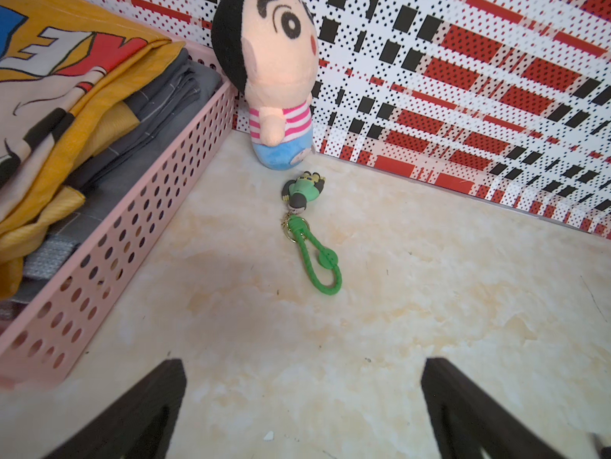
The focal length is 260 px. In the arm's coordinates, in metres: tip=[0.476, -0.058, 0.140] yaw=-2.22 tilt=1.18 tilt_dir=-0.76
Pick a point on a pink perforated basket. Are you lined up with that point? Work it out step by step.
Pink perforated basket: pixel (59, 325)
Going straight down, the gripper lands at: (258, 415)
Offset right in the image ≈ -0.126 m
Offset up in the image ≈ 0.032 m
Image right, in the arm's axes = (cos(yaw), sin(yaw)) = (cos(-2.22), sin(-2.22)) = (-0.605, -0.797)
Image up, in the arm's axes = (-sin(yaw), cos(yaw)) = (0.797, -0.605)
Move = offset right × image right + offset up × image up = -0.126 × (-0.605, -0.797) + 0.032 × (0.797, -0.605) = (0.102, 0.081) m
Goal = tip + move = (0.476, -0.058) + (0.102, 0.081) = (0.578, 0.023) m
Distance to move = √(0.102² + 0.081²) = 0.130 m
Lined up (within 0.02 m)? 0.130 ≥ 0.02, so no
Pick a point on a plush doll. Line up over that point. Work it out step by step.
Plush doll: pixel (264, 34)
Going straight down, the gripper lands at: (258, 415)
Offset right in the image ≈ -0.040 m, ignoring height (the point only appears right of the landing spot because of the viewpoint)
Offset up in the image ≈ 0.236 m
Image right, in the arm's axes = (cos(yaw), sin(yaw)) = (cos(-2.22), sin(-2.22)) = (-0.605, -0.797)
Image up, in the arm's axes = (-sin(yaw), cos(yaw)) = (0.797, -0.605)
Move = offset right × image right + offset up × image up = -0.040 × (-0.605, -0.797) + 0.236 × (0.797, -0.605) = (0.212, -0.111) m
Goal = tip + move = (0.476, -0.058) + (0.212, -0.111) = (0.688, -0.169) m
Distance to move = √(0.212² + (-0.111)²) = 0.239 m
Already lined up (within 0.02 m)? 0.239 ≥ 0.02, so no
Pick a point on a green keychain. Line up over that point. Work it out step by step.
Green keychain: pixel (302, 190)
Going straight down, the gripper lands at: (258, 415)
Offset right in the image ≈ 0.027 m
Offset up in the image ≈ 0.205 m
Image right, in the arm's axes = (cos(yaw), sin(yaw)) = (cos(-2.22), sin(-2.22)) = (-0.605, -0.797)
Image up, in the arm's axes = (-sin(yaw), cos(yaw)) = (0.797, -0.605)
Move = offset right × image right + offset up × image up = 0.027 × (-0.605, -0.797) + 0.205 × (0.797, -0.605) = (0.147, -0.146) m
Goal = tip + move = (0.476, -0.058) + (0.147, -0.146) = (0.623, -0.204) m
Distance to move = √(0.147² + (-0.146)²) = 0.207 m
Already lined up (within 0.02 m)? 0.207 ≥ 0.02, so no
